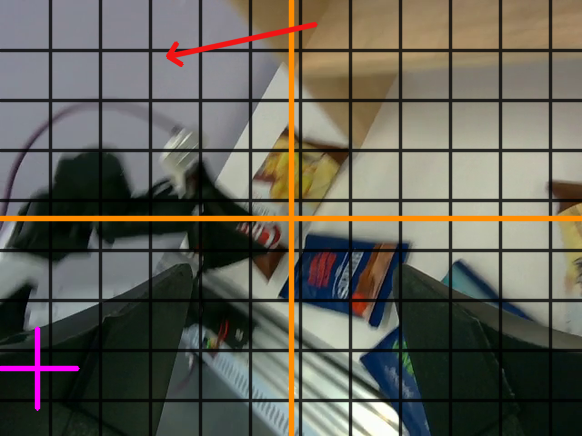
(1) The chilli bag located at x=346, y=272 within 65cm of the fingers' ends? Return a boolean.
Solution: True
